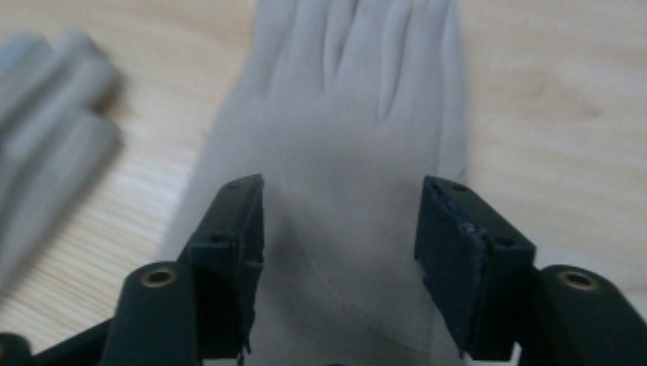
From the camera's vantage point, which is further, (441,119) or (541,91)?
(541,91)

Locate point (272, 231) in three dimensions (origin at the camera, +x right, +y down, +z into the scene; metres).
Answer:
(-0.013, 0.013, 0.105)

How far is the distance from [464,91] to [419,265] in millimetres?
86

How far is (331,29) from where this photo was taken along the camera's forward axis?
17.0cm

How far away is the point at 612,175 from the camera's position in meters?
0.141

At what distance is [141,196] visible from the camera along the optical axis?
5.39 inches

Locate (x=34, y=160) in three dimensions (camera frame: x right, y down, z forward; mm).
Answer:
(-107, -8, 145)

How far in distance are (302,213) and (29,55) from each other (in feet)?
0.487

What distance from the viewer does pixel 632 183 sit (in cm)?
13.9

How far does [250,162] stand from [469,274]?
0.072 metres

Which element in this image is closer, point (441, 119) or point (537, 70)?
point (441, 119)

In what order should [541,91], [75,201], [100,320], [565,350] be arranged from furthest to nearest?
1. [541,91]
2. [75,201]
3. [100,320]
4. [565,350]

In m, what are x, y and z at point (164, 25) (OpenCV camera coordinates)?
(-0.073, -0.073, 0.185)

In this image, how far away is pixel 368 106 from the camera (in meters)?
0.136

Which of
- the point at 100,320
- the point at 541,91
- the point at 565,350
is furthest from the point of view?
the point at 541,91

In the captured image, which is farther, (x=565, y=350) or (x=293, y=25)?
(x=293, y=25)

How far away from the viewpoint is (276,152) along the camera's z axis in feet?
0.399

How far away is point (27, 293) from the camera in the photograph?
0.119 m

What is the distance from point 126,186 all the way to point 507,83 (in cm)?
14.8

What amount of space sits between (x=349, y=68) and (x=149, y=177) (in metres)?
0.082

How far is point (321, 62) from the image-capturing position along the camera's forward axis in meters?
0.154

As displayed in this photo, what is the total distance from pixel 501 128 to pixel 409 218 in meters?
0.067

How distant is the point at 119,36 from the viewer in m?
0.181
